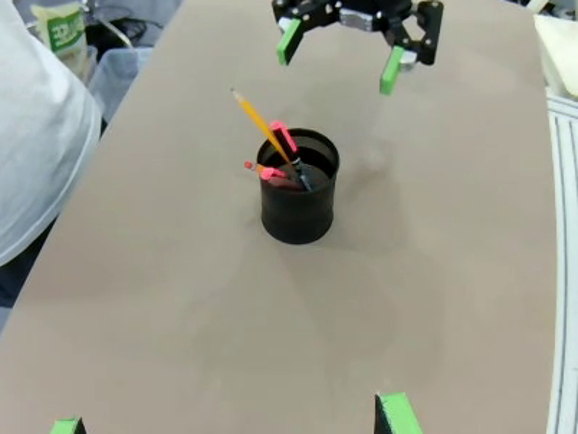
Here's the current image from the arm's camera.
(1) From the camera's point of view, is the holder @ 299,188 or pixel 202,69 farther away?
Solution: pixel 202,69
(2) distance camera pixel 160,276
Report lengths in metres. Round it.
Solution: roughly 0.56 m
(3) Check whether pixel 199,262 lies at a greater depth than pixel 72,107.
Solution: no
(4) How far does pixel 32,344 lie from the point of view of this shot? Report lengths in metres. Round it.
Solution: roughly 0.51 m
